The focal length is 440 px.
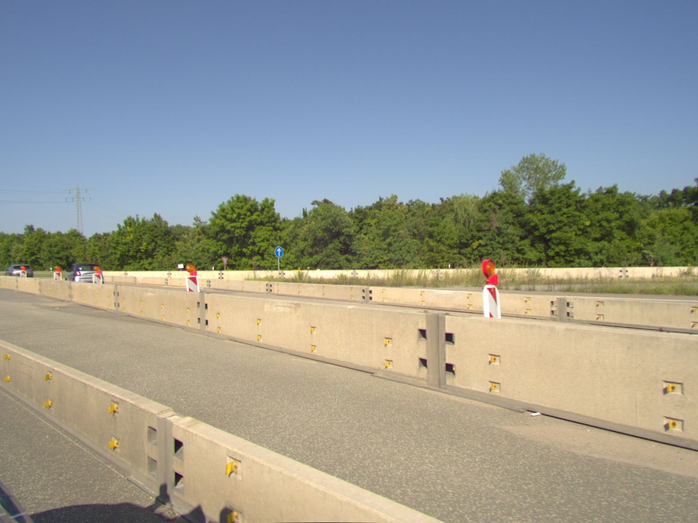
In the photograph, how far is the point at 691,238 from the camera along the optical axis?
42.0 m

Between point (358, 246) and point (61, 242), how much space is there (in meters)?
60.0

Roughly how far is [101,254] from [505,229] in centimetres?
5705

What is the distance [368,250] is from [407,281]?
1861cm

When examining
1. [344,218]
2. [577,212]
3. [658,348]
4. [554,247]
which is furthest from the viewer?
[344,218]

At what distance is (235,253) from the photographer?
48411 mm

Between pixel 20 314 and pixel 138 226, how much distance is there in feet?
165

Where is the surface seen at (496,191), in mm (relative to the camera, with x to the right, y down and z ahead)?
(14325, -6597, 43253)

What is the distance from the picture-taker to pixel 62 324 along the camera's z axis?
36.4 feet

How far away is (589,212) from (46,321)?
41.5 m

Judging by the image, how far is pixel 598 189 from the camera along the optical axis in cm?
4339

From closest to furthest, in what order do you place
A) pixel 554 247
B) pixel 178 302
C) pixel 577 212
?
1. pixel 178 302
2. pixel 577 212
3. pixel 554 247

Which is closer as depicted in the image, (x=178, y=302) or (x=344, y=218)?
(x=178, y=302)

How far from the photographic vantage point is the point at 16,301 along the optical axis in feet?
62.2

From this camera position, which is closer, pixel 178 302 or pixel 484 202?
pixel 178 302

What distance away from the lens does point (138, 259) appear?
57.6 meters

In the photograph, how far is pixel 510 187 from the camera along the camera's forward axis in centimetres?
4659

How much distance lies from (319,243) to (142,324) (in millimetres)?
34845

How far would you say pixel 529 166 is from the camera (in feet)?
152

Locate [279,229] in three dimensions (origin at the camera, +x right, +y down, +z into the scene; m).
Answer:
(-7.82, -3.58, 48.75)

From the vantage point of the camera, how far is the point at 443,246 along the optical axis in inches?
1699

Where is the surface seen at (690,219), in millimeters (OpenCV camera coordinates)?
(35824, -4329, 47505)

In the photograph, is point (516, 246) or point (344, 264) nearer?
point (516, 246)
